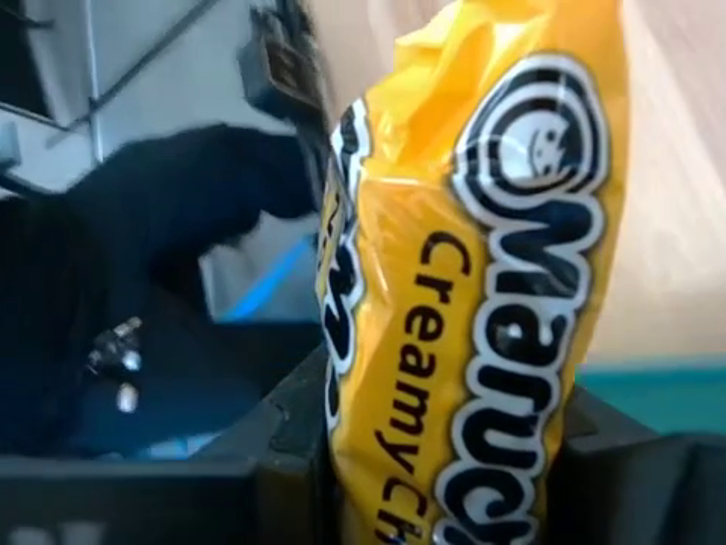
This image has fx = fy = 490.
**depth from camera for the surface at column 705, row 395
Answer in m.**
Roughly 0.22m.

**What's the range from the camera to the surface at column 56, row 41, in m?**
The depth is 2.44m.

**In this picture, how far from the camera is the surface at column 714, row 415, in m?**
It's 0.21m away.

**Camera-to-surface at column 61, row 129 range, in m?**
Around 2.29m.

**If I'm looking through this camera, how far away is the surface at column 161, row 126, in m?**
Its depth is about 1.85m.

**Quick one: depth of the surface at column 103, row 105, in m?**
It's roughly 2.12m from the lens.

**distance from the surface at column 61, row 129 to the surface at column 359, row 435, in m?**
I get 2.74m.

